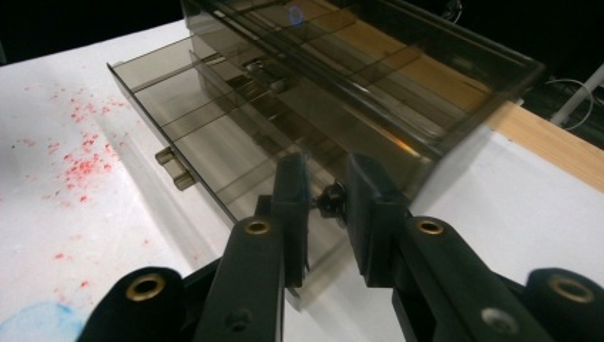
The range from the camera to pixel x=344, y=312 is 190 millimetres.
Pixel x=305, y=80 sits 176 millimetres from the camera.
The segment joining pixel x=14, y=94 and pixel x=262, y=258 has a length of 366 millimetres.
